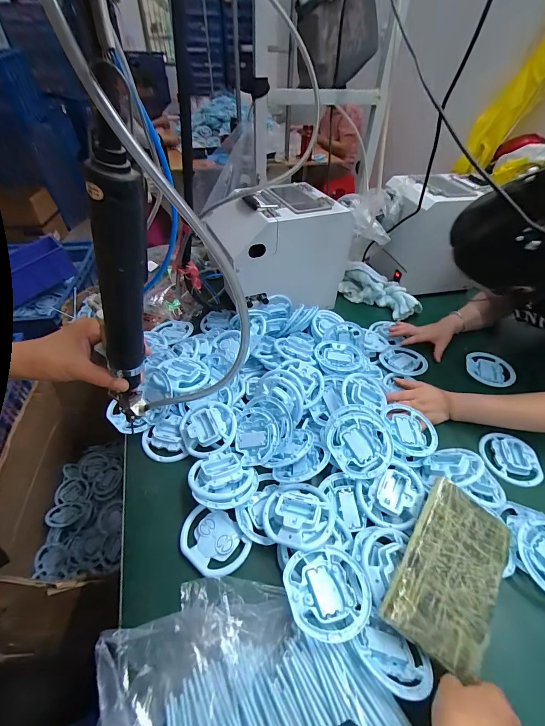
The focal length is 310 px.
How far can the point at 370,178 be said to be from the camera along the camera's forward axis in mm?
1121

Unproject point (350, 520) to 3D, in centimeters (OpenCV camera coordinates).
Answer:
(12.0, 24.4, 48.0)

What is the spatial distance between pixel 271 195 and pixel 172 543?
73.7 centimetres

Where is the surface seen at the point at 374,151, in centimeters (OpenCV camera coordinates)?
(33.1, -68.8, 101.1)

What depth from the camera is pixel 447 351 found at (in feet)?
2.550

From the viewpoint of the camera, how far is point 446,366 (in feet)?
2.481

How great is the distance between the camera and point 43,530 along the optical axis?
0.970m

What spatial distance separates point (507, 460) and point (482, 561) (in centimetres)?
21.4

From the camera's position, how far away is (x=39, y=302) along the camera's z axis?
1.620 metres

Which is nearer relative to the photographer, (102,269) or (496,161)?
(102,269)

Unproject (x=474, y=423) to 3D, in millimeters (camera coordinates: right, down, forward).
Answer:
(399, 119, 616)

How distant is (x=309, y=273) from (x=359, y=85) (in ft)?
1.717

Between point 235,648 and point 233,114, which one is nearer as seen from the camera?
point 235,648

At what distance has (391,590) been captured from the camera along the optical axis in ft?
1.263

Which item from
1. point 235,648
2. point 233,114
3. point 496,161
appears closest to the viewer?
point 235,648

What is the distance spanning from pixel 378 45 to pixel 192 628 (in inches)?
47.10

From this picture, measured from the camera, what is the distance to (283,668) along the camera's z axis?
0.345 metres

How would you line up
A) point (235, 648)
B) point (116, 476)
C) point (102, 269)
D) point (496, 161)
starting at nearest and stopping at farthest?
1. point (102, 269)
2. point (235, 648)
3. point (116, 476)
4. point (496, 161)

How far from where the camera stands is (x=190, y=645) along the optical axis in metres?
0.369

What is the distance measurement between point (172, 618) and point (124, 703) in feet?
0.255

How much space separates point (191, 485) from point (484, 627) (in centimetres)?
42.3

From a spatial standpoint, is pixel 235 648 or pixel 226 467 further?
pixel 226 467

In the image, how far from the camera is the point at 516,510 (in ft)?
1.659
